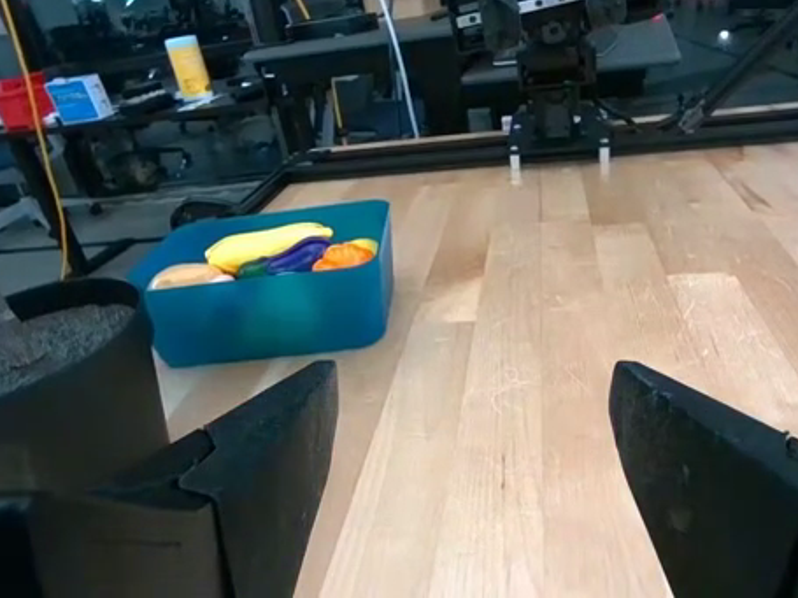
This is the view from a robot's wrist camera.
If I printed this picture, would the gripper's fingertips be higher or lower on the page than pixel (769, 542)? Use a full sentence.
In the picture, the gripper's fingertips appear higher than pixel (769, 542).
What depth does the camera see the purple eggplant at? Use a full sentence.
The purple eggplant has a depth from the camera of 43 centimetres.
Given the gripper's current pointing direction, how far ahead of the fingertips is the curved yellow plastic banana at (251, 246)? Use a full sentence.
Looking down the gripper's axis, the fingertips are behind the curved yellow plastic banana at (251, 246) by 33 centimetres.
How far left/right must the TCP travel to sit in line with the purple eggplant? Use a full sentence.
Lining my fingers up with the purple eggplant takes a sideways move of 10 centimetres left.
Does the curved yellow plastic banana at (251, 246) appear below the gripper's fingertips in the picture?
No.
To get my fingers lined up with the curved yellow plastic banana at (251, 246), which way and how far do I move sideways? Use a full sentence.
Measured sideways from the fingers, the position of the curved yellow plastic banana at (251, 246) is 15 centimetres left.
